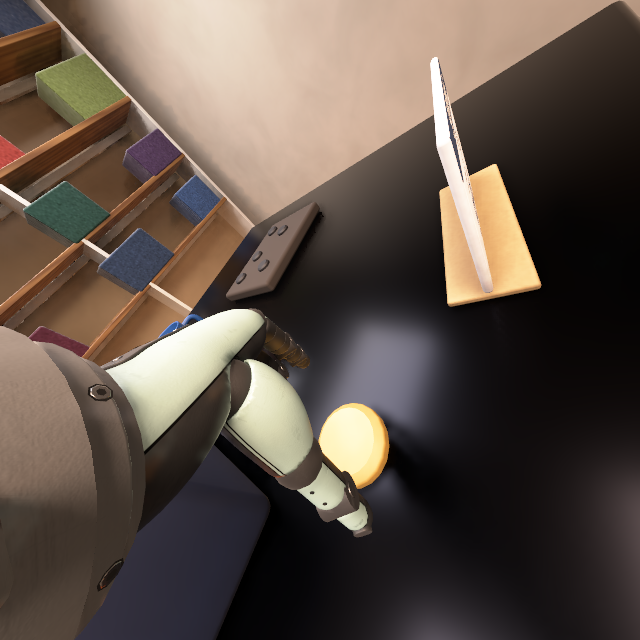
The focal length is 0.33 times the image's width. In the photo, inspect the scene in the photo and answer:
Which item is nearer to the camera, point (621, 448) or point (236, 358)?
point (236, 358)

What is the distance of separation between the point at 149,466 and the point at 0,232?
2642 mm

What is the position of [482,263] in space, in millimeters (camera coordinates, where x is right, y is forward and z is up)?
(130, 191, 45)

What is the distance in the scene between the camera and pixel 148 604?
158 mm

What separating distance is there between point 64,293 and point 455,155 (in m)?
2.557

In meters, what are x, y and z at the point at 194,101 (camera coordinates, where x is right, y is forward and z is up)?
(-1.035, 1.970, 1.802)

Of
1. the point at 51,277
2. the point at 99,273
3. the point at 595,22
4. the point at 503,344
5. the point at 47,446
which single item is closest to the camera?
the point at 47,446

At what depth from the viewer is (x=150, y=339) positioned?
213.1 cm

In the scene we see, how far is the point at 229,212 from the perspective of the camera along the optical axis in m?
2.511

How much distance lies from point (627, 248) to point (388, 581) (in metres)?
0.289

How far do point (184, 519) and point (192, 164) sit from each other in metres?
2.730

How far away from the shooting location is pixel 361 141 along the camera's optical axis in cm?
178.3

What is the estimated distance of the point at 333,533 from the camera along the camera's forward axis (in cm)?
18.8

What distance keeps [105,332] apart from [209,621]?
2.037 metres

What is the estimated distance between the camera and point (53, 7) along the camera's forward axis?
5.790ft

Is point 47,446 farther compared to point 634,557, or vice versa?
point 634,557

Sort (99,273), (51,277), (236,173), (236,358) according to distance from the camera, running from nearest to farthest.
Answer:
(236,358) < (51,277) < (99,273) < (236,173)

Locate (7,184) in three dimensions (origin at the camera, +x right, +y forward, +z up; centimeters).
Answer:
(-190.2, 145.4, 82.5)

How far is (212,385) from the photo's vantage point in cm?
7.0

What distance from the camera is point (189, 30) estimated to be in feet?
5.236

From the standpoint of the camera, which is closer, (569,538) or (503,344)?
(569,538)

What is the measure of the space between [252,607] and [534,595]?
0.201 metres

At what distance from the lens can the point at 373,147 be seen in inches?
70.40
